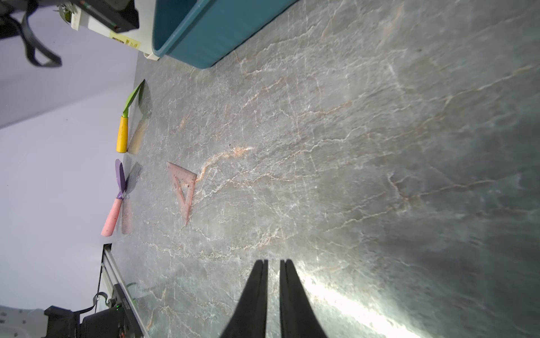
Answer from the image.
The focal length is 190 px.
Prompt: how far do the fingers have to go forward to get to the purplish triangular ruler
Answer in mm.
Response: 192 mm ahead.

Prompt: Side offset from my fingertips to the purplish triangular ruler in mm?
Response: 140 mm to the left or so.

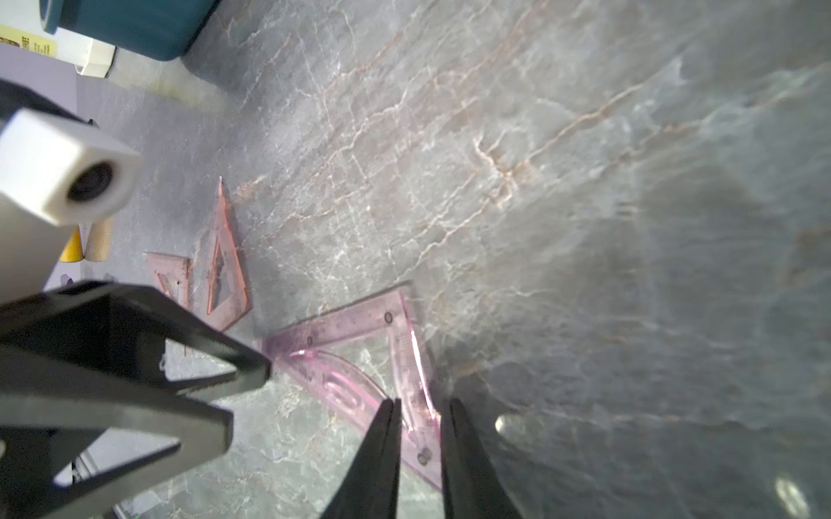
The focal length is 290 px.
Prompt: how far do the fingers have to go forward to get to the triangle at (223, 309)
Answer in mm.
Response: 93 mm ahead.

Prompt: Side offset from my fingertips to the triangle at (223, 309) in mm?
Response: 129 mm to the left or so.

